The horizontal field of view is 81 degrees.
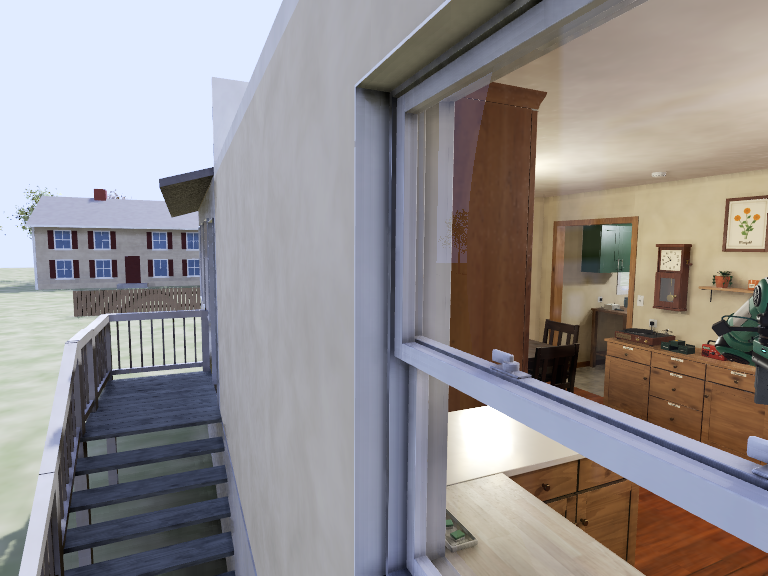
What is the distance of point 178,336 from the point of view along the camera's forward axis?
16082 millimetres

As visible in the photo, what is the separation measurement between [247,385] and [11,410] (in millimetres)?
9260

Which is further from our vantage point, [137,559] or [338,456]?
[137,559]

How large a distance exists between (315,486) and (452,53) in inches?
43.31

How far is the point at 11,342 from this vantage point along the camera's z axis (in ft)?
48.92

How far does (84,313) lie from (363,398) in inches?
934.11

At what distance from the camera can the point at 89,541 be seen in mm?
3552

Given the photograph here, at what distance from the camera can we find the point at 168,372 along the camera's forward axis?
11564 millimetres

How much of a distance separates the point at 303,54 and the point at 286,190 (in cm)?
41.0

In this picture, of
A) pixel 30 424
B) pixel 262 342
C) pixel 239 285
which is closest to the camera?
pixel 262 342

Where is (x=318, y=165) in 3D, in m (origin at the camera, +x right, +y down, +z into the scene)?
(-0.161, -0.302, 1.113)

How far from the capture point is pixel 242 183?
2.49 metres

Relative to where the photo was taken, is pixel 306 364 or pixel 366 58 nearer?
pixel 366 58

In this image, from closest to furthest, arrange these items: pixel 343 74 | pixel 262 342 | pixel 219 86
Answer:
pixel 343 74 → pixel 262 342 → pixel 219 86

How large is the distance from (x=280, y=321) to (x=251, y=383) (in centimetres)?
93.5

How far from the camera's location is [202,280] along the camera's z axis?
7.51 metres

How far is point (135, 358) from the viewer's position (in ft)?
42.49

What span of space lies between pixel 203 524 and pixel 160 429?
166.5 centimetres

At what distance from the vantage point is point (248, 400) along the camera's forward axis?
254.3 cm

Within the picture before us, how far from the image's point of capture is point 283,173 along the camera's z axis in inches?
58.77

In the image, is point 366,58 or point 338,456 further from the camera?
point 338,456

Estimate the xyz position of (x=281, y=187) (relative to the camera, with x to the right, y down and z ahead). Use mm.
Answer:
(-347, -340, 1529)

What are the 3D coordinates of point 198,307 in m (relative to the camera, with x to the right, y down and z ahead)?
(-9.149, 0.962, 22.280)
